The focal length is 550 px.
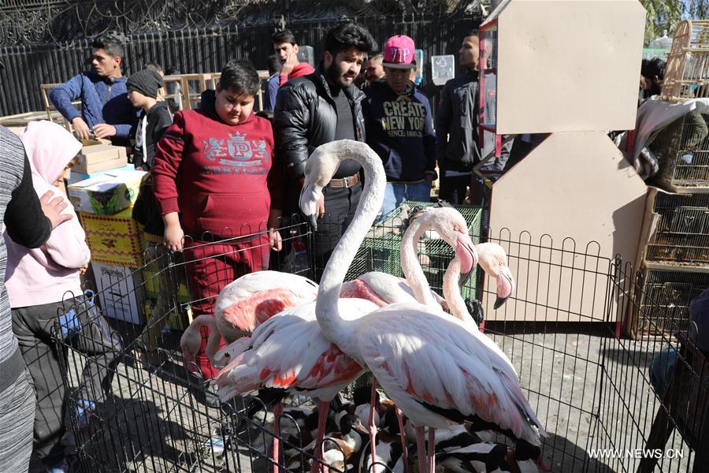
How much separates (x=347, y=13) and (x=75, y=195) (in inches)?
412

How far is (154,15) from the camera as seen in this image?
14.2 metres

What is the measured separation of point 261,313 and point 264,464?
0.87 m

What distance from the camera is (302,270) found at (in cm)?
371

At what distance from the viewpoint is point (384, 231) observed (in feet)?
12.2

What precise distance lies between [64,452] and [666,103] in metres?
4.41

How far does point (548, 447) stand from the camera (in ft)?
10.3

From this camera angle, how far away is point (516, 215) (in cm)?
412

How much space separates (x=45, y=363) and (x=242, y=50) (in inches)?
458

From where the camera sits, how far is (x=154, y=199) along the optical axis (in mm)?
3998

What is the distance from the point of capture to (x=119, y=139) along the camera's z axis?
5.46 metres

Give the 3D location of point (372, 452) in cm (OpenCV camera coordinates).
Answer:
(9, 105, 267)

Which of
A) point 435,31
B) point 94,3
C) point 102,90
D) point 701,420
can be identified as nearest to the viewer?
point 701,420

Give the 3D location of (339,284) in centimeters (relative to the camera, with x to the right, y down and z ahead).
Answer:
(-7, 21, 234)

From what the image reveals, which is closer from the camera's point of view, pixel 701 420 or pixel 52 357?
pixel 701 420

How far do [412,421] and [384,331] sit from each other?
0.40 metres

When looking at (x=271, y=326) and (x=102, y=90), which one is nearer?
(x=271, y=326)

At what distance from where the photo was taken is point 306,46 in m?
11.1

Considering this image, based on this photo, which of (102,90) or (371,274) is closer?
(371,274)

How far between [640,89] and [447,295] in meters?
4.82

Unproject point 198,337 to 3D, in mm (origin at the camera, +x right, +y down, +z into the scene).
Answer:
(-926, 594, 3260)

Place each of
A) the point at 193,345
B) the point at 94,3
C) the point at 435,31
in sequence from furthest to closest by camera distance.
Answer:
the point at 94,3, the point at 435,31, the point at 193,345

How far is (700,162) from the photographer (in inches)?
154
